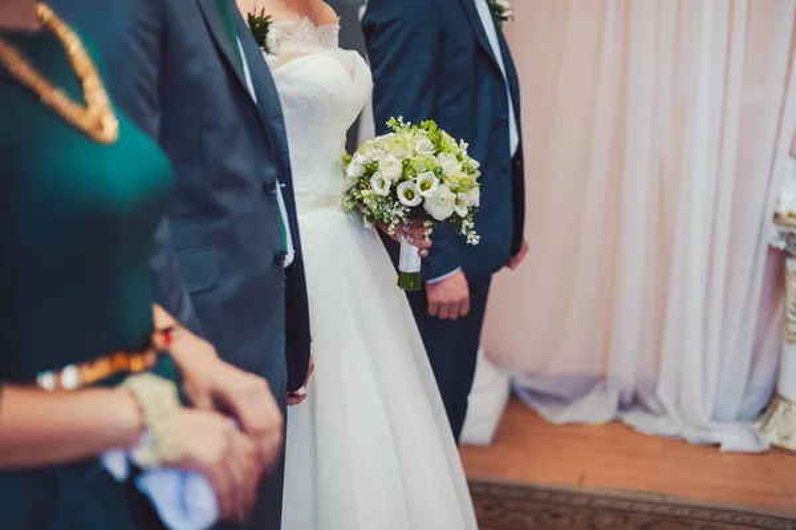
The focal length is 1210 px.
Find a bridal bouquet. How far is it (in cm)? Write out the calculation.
Position in the image: (413, 186)
Endpoints: (382, 136), (468, 243)
Size in the image = √((468 − 382)² + (243 − 136)²) = 137 px
Physical size ≈ 25.8 cm
Depth = focal length × physical size / size in the image = 1210 × 25.8 / 137 = 227.9 cm
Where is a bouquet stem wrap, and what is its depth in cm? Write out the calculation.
Position in the image: (409, 267)
Endpoints: (405, 239), (410, 290)
Size in the image = √((410 − 405)² + (290 − 239)²) = 51 px
Physical size ≈ 9.9 cm
Depth = focal length × physical size / size in the image = 1210 × 9.9 / 51 = 234.9 cm
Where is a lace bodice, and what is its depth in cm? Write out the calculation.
Position in the image: (319, 101)
Endpoints: (308, 19), (321, 194)
Size in the image = √((321 − 308)² + (194 − 19)²) = 175 px
Physical size ≈ 32.7 cm
Depth = focal length × physical size / size in the image = 1210 × 32.7 / 175 = 226.1 cm
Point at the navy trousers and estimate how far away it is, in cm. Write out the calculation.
Position in the image: (454, 348)
Endpoints: (457, 441), (468, 278)
Size in the image = √((468 − 457)² + (441 − 278)²) = 163 px
Physical size ≈ 37.8 cm
Depth = focal length × physical size / size in the image = 1210 × 37.8 / 163 = 280.6 cm
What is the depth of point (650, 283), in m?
3.546
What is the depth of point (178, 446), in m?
1.354
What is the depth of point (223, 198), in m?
1.788
